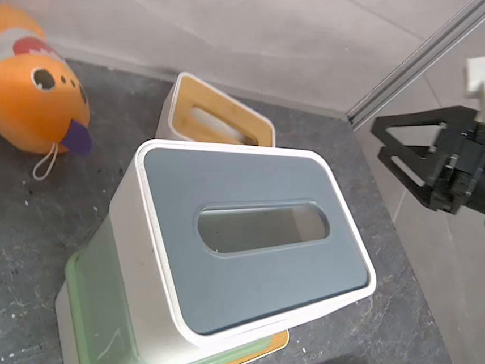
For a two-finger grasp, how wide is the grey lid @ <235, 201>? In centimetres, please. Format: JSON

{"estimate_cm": 11.1}

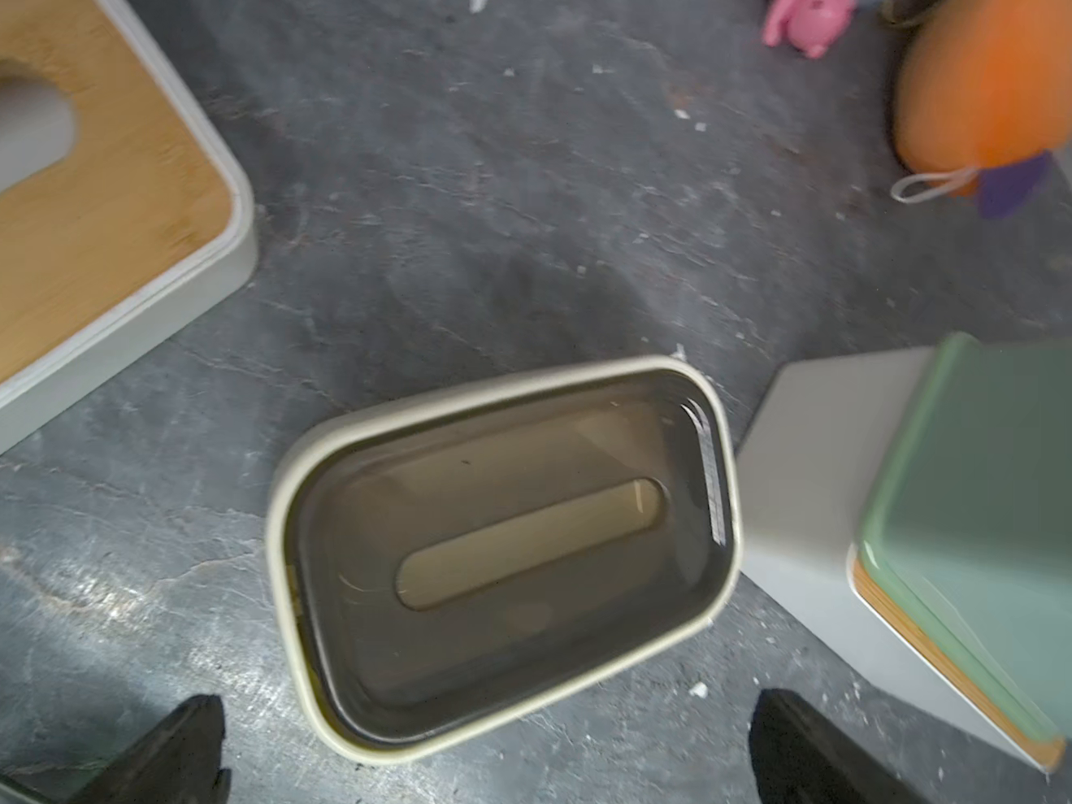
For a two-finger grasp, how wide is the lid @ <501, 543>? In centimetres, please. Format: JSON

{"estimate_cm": 10.8}

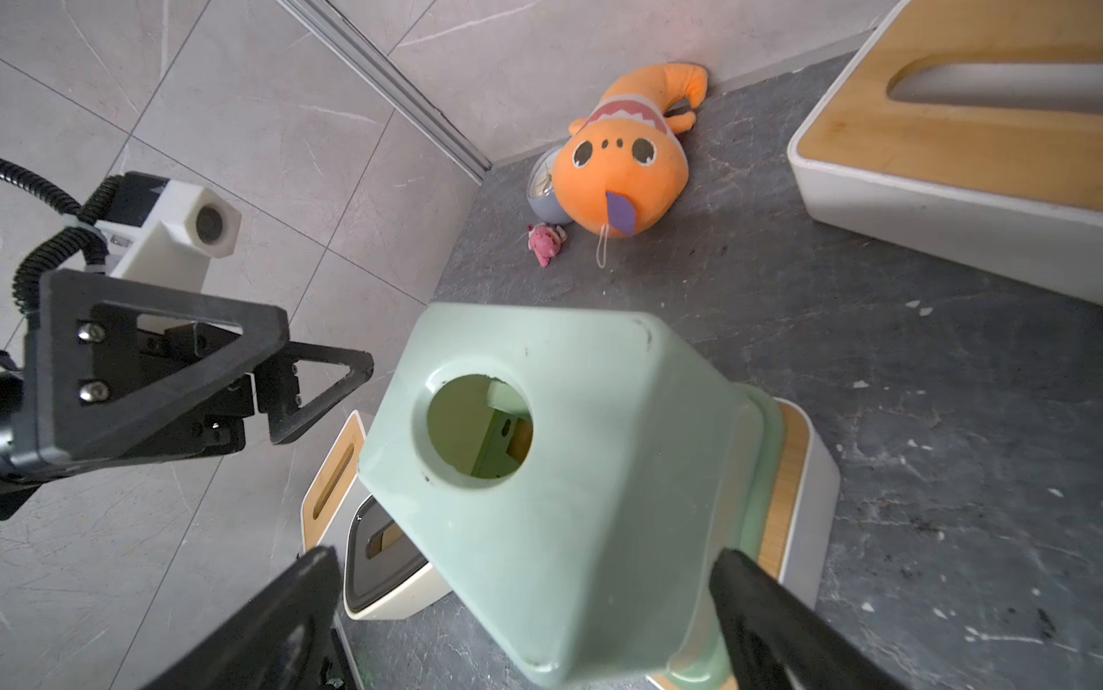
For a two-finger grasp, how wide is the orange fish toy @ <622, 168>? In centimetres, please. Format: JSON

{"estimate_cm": 10.8}

